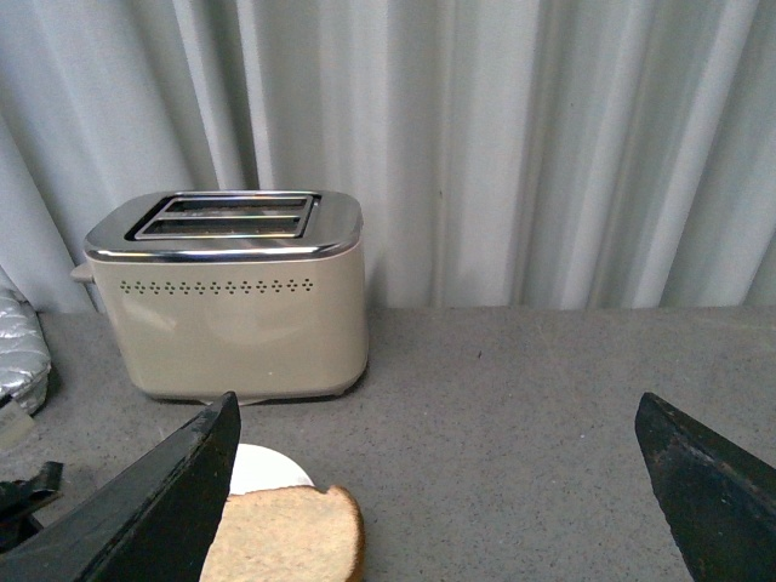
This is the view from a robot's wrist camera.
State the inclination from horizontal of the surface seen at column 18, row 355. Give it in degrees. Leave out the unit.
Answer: 10
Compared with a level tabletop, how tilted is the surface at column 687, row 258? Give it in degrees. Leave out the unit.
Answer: 89
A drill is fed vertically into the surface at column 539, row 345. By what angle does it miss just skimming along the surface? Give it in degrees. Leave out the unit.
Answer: 90
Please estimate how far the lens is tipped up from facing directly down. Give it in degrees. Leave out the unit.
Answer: 61
